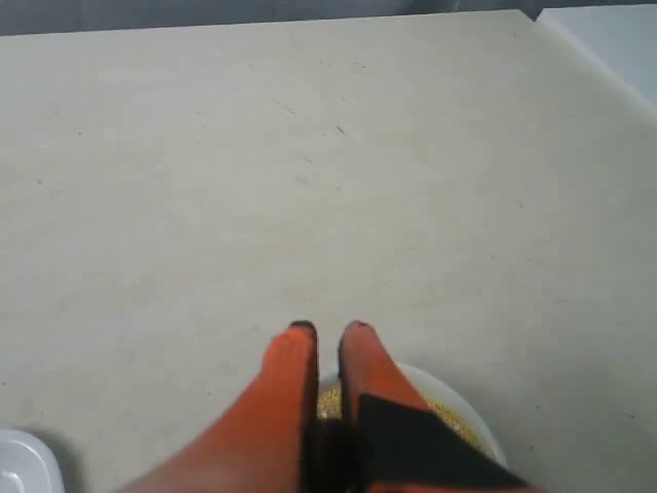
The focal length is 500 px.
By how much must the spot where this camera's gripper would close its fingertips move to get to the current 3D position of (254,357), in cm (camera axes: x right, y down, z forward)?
(-4.6, 5.1, 19.2)

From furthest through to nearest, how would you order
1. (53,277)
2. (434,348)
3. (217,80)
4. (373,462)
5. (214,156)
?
(217,80) > (214,156) > (434,348) > (53,277) > (373,462)

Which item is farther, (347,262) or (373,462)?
(347,262)

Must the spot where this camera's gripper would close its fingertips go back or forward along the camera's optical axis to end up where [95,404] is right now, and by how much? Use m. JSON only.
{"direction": "forward", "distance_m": 0.153}

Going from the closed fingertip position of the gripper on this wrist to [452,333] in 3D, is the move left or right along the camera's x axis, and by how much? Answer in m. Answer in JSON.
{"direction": "right", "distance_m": 0.087}

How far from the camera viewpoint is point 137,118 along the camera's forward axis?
1.370 ft

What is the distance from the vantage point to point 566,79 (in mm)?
653

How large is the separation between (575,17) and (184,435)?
0.763 meters

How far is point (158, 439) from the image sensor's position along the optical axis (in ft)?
0.885

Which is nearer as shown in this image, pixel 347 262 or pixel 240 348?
pixel 240 348

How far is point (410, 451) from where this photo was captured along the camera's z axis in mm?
69

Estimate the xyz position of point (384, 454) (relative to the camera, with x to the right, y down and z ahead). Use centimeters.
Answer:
(0.8, 3.0, 6.7)

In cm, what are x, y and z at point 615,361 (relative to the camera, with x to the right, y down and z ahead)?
(21.5, 10.3, 38.2)

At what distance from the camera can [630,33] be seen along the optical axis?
0.761 m

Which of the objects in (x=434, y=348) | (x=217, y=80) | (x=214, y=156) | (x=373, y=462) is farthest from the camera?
(x=217, y=80)

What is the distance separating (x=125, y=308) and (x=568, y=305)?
32.9 centimetres

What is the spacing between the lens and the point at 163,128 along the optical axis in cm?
41.7

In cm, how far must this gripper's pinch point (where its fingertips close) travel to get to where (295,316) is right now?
22.0

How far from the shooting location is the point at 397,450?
0.226ft

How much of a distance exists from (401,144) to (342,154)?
67mm

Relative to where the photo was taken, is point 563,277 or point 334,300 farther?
point 563,277

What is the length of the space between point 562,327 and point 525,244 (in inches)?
3.06

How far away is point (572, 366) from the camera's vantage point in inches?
14.50

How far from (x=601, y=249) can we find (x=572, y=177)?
0.092 metres

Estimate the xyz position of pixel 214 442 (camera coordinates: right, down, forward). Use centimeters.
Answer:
(-1.5, 3.0, 7.0)

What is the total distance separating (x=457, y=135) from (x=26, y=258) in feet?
1.287

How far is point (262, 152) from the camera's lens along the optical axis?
0.428 metres
